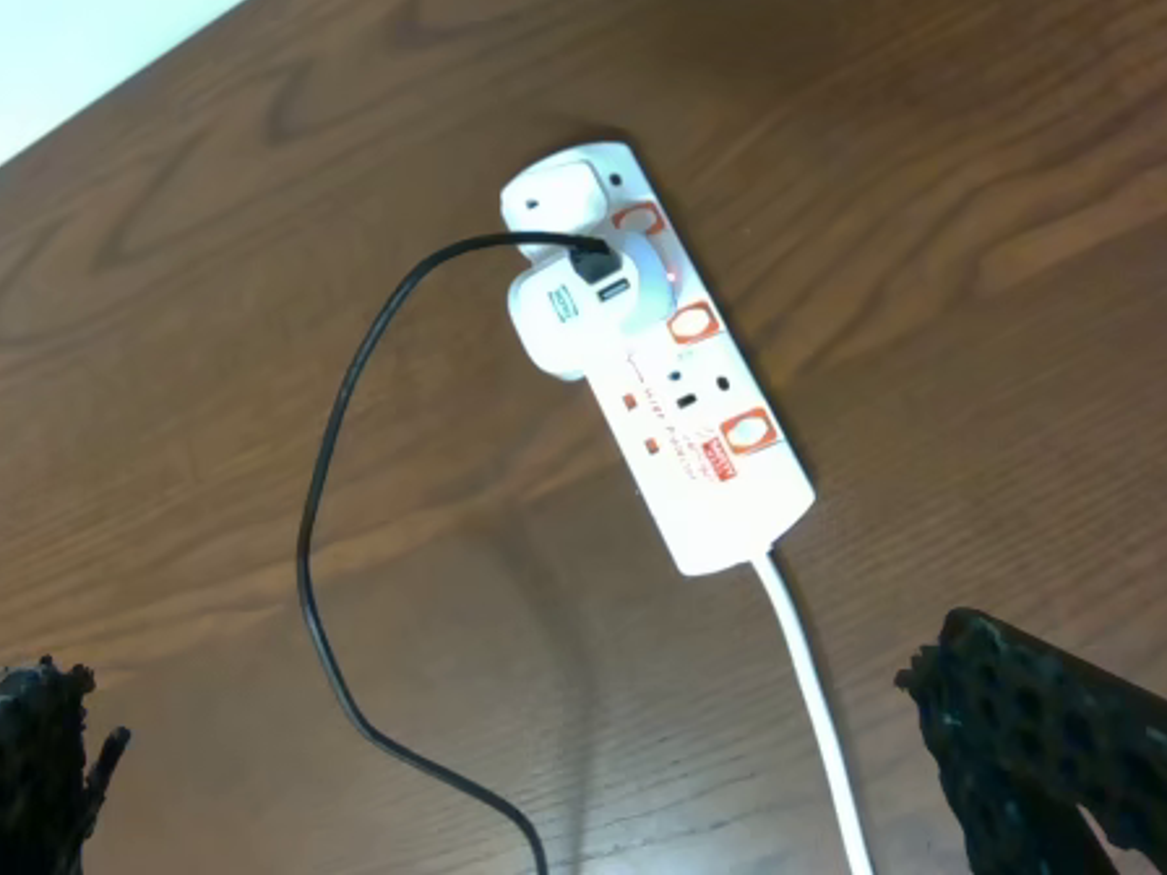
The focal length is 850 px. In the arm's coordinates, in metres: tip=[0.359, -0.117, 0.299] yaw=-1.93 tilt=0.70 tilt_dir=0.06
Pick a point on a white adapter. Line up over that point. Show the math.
White adapter: at (626, 329)
Going straight down, the gripper lands at: (694, 608)
Offset right in the image ≈ -0.018 m
Offset up in the image ≈ 0.116 m
Image right, in the arm's axes = (cos(yaw), sin(yaw)) = (cos(-1.93), sin(-1.93)) = (-0.352, -0.936)
Image up, in the arm's axes = (-sin(yaw), cos(yaw)) = (0.936, -0.352)
Move = offset right × image right + offset up × image up = -0.018 × (-0.352, -0.936) + 0.116 × (0.936, -0.352) = (0.115, -0.024) m
New position = tip + move = (0.359, -0.117) + (0.115, -0.024) = (0.474, -0.141) m
Length of the move = √(0.115² + (-0.024)²) = 0.117 m
Lined up before the move (within 0.02 m)? 0.117 ≥ 0.02, so no
